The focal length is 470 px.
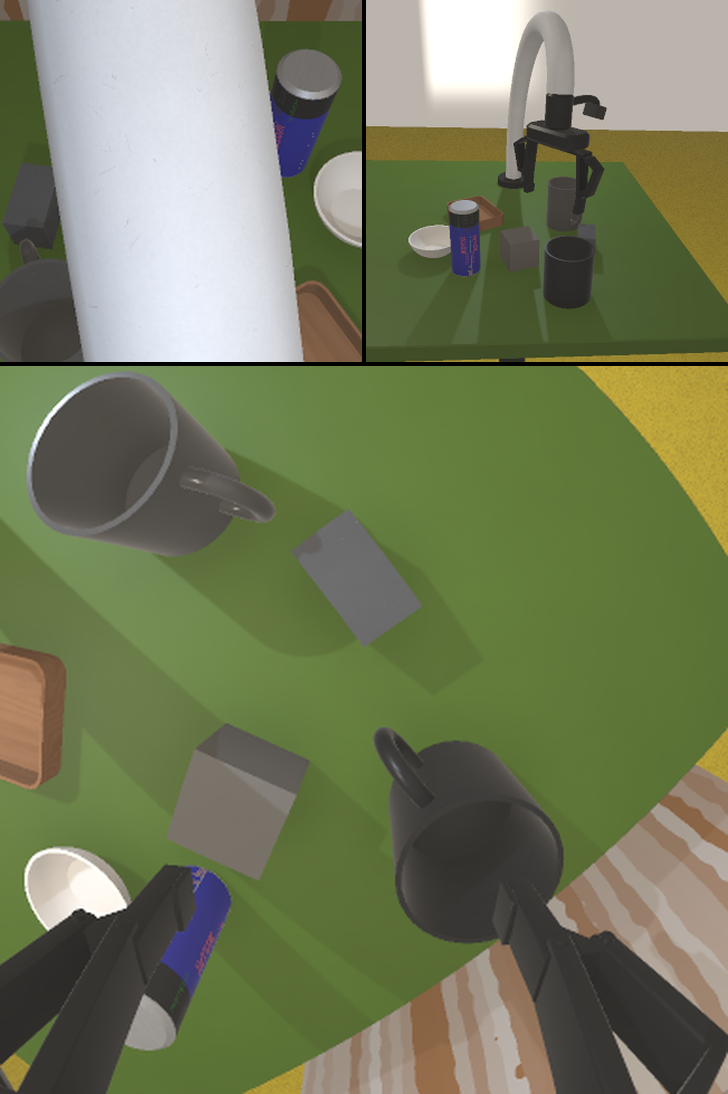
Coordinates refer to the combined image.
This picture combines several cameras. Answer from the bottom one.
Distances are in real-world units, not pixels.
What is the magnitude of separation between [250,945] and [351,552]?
0.290m

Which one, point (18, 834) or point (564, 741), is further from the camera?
point (18, 834)

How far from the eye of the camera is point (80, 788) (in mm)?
302

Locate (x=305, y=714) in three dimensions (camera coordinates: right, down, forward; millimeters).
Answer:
(-36, -9, 288)

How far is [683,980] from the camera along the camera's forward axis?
0.407 meters

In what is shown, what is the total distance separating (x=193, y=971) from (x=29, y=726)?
0.215 meters

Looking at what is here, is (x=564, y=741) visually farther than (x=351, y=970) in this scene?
No

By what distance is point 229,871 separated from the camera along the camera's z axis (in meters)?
0.316

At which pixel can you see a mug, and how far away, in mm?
(464, 837), 303 mm

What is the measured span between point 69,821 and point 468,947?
0.325 metres

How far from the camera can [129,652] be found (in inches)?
10.95

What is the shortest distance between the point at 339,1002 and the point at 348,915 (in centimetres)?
9.5

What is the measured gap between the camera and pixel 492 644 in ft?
0.905

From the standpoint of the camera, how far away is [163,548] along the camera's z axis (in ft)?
0.754

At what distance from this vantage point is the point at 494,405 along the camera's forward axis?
0.238 m

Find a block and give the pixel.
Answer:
[237,800]

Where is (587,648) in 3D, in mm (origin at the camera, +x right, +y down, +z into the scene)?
(142, -53, 275)

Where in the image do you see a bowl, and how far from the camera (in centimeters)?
(73, 885), 31.9 centimeters

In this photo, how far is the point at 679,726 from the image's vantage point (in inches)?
11.25

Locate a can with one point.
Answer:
(180, 966)
